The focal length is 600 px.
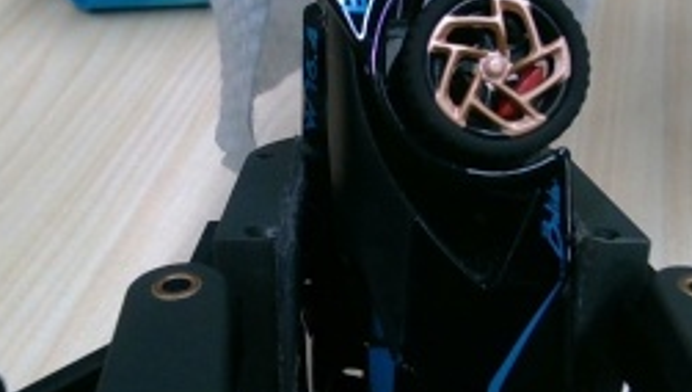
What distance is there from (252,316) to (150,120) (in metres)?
0.190

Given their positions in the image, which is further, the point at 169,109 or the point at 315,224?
the point at 169,109

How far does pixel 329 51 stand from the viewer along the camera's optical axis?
79 mm

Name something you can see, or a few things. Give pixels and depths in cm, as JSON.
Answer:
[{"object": "black toy car", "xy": [414, 158], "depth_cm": 7.4}]

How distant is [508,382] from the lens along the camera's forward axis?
0.074 meters

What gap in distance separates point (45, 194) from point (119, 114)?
1.73 inches

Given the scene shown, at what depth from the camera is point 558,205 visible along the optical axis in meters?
0.074

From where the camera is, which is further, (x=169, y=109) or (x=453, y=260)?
(x=169, y=109)

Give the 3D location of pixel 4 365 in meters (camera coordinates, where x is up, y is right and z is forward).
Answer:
(-0.053, -0.108, 0.195)

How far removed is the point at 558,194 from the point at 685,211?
0.557ft

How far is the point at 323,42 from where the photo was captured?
0.083m

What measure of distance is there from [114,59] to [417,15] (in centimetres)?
23.1

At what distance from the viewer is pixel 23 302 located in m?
0.206

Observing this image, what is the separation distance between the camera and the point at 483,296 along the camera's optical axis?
7.3cm

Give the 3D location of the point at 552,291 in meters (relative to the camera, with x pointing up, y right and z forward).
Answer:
(-0.011, 0.025, 0.073)

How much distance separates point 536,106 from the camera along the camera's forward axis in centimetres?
7.2

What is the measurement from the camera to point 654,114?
0.238 m

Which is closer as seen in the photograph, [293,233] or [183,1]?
[293,233]
